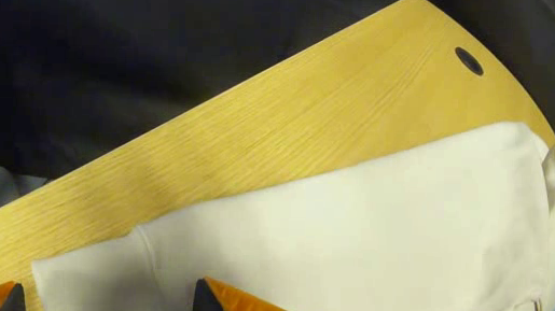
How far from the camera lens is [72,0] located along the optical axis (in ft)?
1.73

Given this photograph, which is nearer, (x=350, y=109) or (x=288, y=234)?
(x=288, y=234)

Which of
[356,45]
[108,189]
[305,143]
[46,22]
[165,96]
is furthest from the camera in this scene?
[165,96]

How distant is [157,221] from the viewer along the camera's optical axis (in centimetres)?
16.7

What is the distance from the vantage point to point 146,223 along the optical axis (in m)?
0.17

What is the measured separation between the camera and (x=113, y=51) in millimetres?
666

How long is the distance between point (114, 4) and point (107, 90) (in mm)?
266

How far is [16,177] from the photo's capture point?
2.768ft

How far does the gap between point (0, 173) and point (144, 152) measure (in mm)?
952

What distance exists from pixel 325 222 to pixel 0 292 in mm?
175

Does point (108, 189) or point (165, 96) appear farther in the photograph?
point (165, 96)

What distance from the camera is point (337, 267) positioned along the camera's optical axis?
194 millimetres

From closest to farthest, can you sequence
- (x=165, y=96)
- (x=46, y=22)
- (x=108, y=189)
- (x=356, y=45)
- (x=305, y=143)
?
(x=108, y=189)
(x=305, y=143)
(x=356, y=45)
(x=46, y=22)
(x=165, y=96)

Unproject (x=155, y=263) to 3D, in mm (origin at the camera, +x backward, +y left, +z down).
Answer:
(-156, 56, 61)

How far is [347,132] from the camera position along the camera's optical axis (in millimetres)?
260

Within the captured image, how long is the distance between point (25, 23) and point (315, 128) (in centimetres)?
65.2

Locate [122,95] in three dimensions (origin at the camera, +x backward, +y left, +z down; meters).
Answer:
(-0.775, 0.375, -0.173)

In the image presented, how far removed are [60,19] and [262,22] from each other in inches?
17.53

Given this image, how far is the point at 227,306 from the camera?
0.411 feet

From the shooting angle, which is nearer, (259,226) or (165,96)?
(259,226)

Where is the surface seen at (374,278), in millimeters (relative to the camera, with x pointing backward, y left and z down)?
(-199, -68, 81)

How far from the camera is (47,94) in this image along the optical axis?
0.69m

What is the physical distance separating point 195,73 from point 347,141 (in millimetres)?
632
